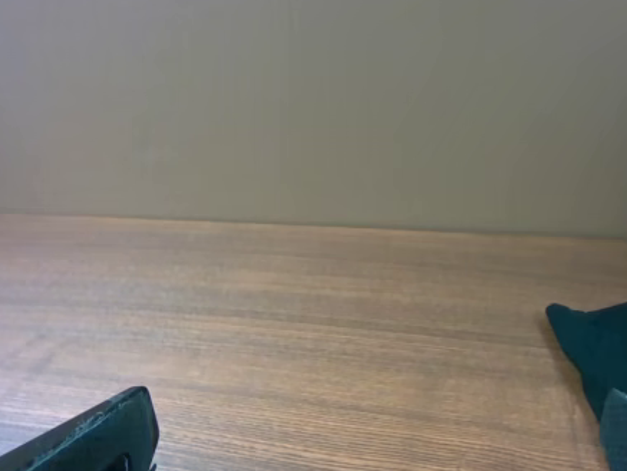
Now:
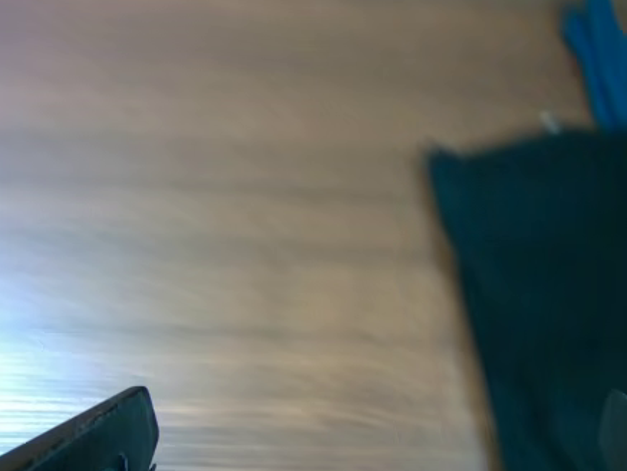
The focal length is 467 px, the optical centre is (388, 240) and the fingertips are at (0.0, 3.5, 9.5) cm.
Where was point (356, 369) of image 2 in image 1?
[500, 452]
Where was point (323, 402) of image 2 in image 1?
out of view
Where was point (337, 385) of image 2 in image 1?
[485, 462]
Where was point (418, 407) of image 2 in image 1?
out of view
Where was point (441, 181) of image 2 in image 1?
[560, 324]
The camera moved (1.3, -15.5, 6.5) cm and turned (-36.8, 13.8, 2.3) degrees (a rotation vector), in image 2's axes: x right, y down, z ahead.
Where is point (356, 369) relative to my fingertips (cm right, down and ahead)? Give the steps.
Same point in image 1: (500, 452)
Lens distortion: small
With the camera's turn undone = (500, 452) rotated by (36.8, -13.8, -2.3) degrees = (380, 133)
Shift in y = 133 - 369 = -236 px
Pixels from centre = 133 - 240 = -107 px
Depth = (focal length * move down - pixels from centre * move ahead) / shift = (467 * (-15.5) - (-107) * 6.5) / (-236) = (-7238.5 - (-695.5)) / (-236) = -6543 / (-236) = 27.7 cm
Right of the camera = (x - centre x) * depth / focal length = (356 - 388) * 27.7 / 467 = -1.9 cm
Down from the camera = (y - centre y) * depth / focal length = (369 - 240) * 27.7 / 467 = 7.7 cm
From the fingertips = (right, down, depth) - fingertips = (-1.9, 7.7, 27.7) - (0.0, 3.5, 9.5) = (-1.9, 4.2, 18.2) cm
If I closed now, would that point be between the fingertips? no
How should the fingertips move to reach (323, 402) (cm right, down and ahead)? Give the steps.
Same point in image 1: out of view, so can't triangulate
Estimated depth: about 26.6 cm
Right of the camera = (x - centre x) * depth / focal length = (323 - 388) * 26.6 / 467 = -3.7 cm
Down from the camera = (y - centre y) * depth / focal length = (402 - 240) * 26.6 / 467 = 9.2 cm
From the fingertips = (right, down, depth) - fingertips = (-3.7, 9.2, 26.6) - (0.0, 3.5, 9.5) = (-3.7, 5.7, 17.1) cm
If I closed now, would that point be between the fingertips? no
